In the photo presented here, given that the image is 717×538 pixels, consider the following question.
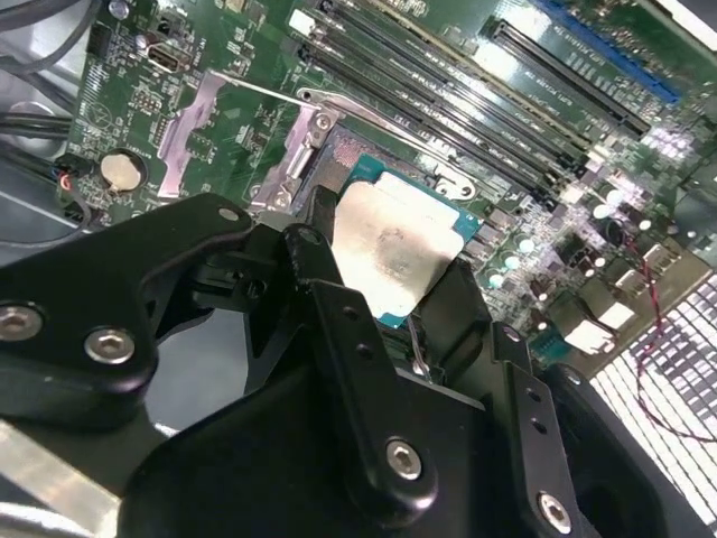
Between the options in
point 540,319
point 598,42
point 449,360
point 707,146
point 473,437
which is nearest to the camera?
point 473,437

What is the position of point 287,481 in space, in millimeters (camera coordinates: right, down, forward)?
(-9, 29, 60)

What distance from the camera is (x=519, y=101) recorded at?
0.690 feet

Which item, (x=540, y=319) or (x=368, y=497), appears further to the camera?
(x=540, y=319)

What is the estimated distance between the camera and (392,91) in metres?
0.208

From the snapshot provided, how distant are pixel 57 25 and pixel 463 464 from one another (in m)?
0.256

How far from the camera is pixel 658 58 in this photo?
167 millimetres

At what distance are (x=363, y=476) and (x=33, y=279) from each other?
5.4 centimetres

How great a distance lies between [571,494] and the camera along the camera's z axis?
7.3 centimetres

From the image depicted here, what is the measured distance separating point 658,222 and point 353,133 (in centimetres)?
17.2

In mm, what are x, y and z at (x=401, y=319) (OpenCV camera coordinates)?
(16, 19, 161)

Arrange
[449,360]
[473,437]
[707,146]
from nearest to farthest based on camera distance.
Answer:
[473,437]
[449,360]
[707,146]

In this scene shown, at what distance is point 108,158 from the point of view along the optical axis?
222 millimetres

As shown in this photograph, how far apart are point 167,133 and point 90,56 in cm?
8.0

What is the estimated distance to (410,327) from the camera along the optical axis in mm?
278

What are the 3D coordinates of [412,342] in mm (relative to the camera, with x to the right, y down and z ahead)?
(36, 48, 283)

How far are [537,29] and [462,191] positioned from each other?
0.263ft

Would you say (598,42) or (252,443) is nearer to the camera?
(252,443)

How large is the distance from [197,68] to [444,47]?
114mm

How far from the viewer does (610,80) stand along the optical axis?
0.206 meters

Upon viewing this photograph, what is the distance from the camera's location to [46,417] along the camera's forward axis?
0.183ft

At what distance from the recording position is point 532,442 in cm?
7.9

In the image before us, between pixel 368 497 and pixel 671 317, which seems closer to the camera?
pixel 368 497
